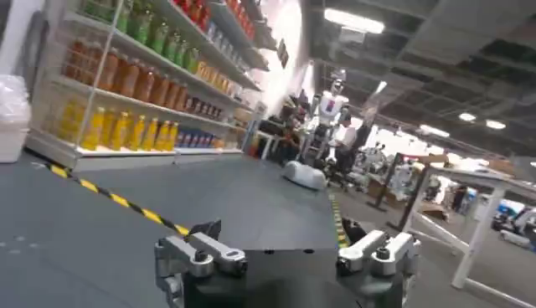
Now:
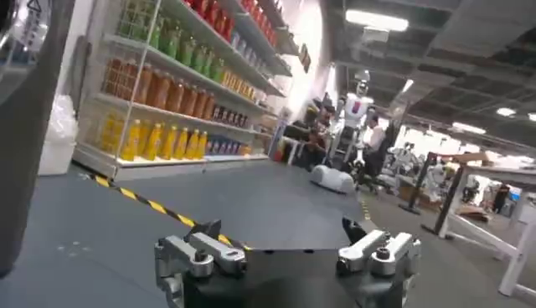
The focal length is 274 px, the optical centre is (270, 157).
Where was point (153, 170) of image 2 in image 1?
[118, 161]
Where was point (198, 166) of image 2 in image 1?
[168, 158]
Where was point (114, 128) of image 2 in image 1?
[74, 115]
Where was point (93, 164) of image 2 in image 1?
[49, 152]
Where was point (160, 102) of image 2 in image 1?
[127, 90]
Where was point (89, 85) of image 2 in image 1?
[46, 67]
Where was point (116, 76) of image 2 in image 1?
[78, 59]
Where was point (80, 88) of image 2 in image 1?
[36, 69]
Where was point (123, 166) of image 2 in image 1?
[83, 156]
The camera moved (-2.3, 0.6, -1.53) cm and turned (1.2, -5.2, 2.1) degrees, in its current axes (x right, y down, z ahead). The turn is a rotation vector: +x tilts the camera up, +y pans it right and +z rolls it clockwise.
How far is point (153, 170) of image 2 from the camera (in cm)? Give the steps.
Match in image 1: (118, 161)
Lens distortion: small
Corrected for the turn = (118, 161) rotated by (-1.2, 5.2, -2.1) degrees = (149, 171)
Disparity in x = 149 - 153 = -4 px, too small to triangulate
Estimated depth ~ 182.2 cm
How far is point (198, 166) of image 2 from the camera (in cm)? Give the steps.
Match in image 1: (168, 158)
Lens distortion: small
Corrected for the turn = (168, 158) rotated by (-1.2, 5.2, -2.1) degrees = (196, 167)
Disparity in x = 196 - 198 = -2 px, too small to triangulate
Estimated depth ~ 241.5 cm
